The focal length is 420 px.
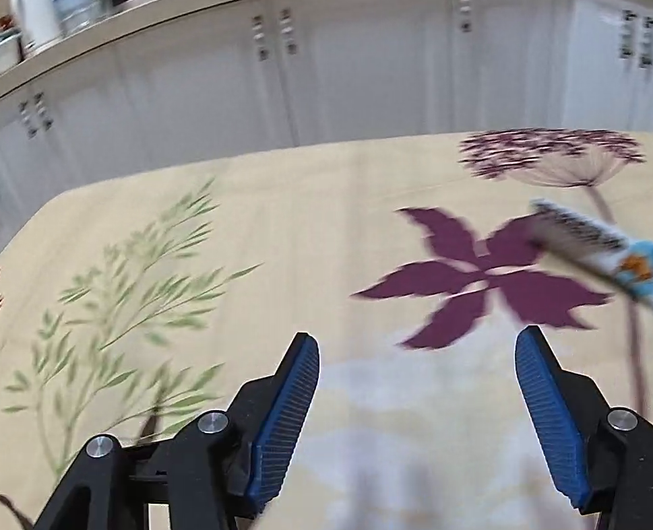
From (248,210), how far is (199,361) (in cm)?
13.9

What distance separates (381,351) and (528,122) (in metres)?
1.134

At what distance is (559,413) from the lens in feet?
0.249

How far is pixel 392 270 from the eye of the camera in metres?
0.238

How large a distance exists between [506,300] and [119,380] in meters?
0.223

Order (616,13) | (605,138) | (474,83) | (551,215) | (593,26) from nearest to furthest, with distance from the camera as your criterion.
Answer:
(551,215) < (605,138) < (616,13) < (593,26) < (474,83)

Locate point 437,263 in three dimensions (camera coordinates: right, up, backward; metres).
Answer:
(0.064, 0.001, -0.235)

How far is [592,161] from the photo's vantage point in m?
0.277

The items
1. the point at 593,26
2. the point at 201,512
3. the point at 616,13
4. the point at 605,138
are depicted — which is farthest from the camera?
the point at 593,26

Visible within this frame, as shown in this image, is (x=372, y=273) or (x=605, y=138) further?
(x=605, y=138)

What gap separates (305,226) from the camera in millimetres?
287

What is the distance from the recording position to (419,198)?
0.938ft

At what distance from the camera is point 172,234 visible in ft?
1.032

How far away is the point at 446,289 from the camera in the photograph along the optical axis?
0.218 meters

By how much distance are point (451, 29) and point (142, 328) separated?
99.1cm

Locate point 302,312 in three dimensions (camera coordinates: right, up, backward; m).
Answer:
(-0.013, -0.026, -0.228)

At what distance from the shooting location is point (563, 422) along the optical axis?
0.241 ft

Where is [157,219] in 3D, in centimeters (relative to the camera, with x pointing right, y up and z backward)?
(-14.9, 3.6, -33.8)

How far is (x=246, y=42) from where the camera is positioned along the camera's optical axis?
90.5 cm

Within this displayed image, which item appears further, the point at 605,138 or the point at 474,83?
the point at 474,83

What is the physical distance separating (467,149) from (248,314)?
0.734 ft

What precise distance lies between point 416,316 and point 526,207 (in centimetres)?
11.9

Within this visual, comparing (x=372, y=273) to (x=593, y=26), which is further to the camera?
(x=593, y=26)
